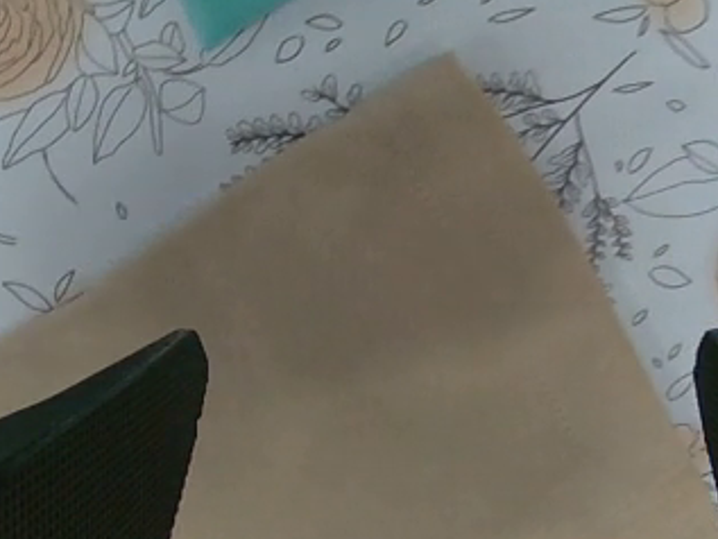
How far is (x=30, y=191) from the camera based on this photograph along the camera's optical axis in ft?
0.607

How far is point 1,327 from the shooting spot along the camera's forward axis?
193mm

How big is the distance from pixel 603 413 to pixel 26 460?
0.473 feet

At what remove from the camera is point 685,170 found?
0.621ft

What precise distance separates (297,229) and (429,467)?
0.210 ft

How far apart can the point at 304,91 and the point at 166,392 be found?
7.3cm

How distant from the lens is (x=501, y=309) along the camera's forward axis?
0.197 metres

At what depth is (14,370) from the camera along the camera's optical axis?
19.6 centimetres

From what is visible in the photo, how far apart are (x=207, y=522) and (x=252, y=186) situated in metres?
0.079

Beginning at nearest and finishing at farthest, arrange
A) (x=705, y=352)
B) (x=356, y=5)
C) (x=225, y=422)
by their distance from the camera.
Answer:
(x=705, y=352)
(x=356, y=5)
(x=225, y=422)

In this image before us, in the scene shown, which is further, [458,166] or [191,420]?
[458,166]

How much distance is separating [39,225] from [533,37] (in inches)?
4.24

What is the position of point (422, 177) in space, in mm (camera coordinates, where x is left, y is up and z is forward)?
(-14, 19, 187)

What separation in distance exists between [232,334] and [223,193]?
3.1 cm

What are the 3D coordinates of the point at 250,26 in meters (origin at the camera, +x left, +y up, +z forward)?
(0.021, 0.048, 0.177)

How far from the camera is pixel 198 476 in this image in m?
0.205

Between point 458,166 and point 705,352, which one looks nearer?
point 705,352

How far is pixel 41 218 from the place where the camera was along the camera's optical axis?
187mm

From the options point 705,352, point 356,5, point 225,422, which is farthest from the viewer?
point 225,422

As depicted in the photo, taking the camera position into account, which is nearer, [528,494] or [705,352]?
[705,352]

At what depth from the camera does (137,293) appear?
7.56 inches

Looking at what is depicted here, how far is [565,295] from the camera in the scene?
19.7cm

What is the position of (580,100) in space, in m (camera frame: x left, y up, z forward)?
(-0.047, 0.036, 0.184)
